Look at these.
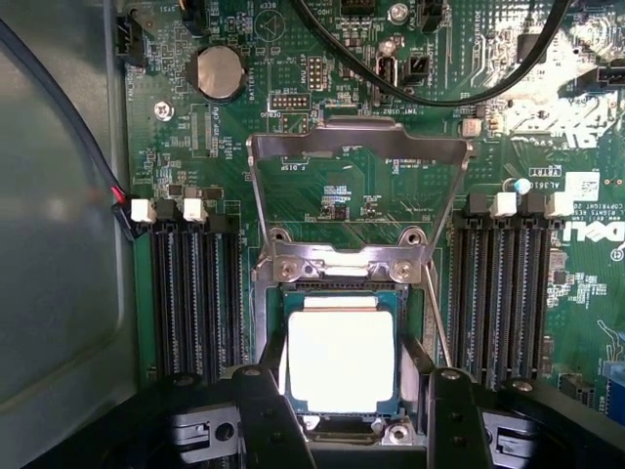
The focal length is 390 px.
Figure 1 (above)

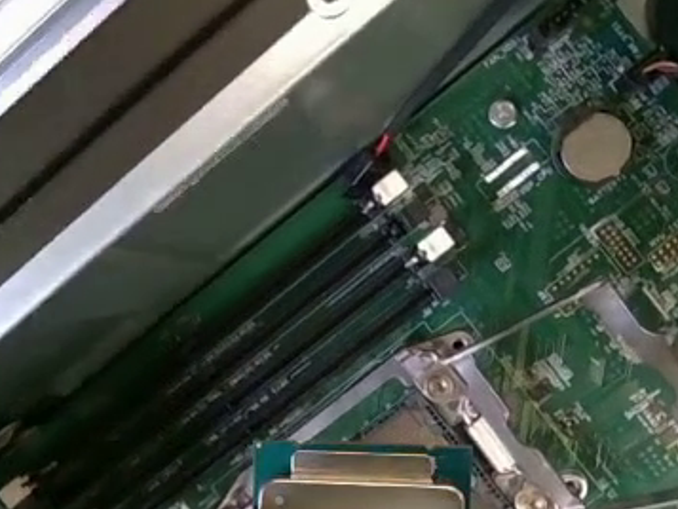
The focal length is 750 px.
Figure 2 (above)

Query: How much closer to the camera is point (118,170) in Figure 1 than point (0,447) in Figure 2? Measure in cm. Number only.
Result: 7.0
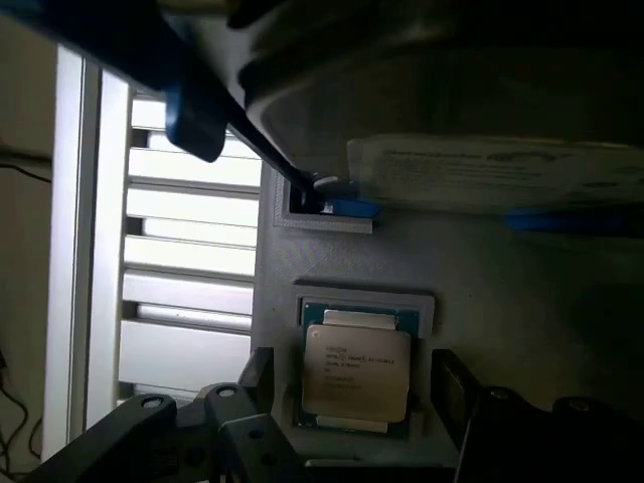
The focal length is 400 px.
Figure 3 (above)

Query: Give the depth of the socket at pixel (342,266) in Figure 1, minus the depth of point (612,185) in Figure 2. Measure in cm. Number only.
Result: -7.4
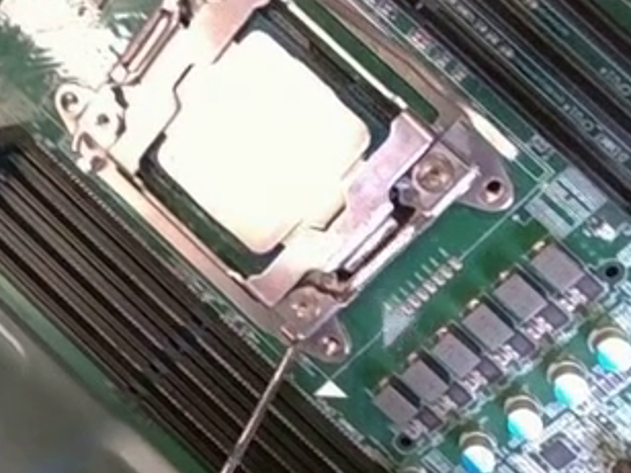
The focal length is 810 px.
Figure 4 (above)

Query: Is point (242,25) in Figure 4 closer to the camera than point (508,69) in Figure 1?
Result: no
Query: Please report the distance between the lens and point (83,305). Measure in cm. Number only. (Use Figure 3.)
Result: 18.8
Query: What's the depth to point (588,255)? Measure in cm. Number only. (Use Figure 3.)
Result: 15.9
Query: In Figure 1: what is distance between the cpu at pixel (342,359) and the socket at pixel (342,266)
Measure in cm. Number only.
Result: 3.6
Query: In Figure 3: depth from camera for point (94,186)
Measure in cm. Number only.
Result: 18.5
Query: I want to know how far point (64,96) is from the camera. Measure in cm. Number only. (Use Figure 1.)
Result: 12.2
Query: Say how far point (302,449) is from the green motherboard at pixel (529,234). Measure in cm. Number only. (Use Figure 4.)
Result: 8.1
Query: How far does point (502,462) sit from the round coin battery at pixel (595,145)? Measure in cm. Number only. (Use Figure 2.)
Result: 9.6
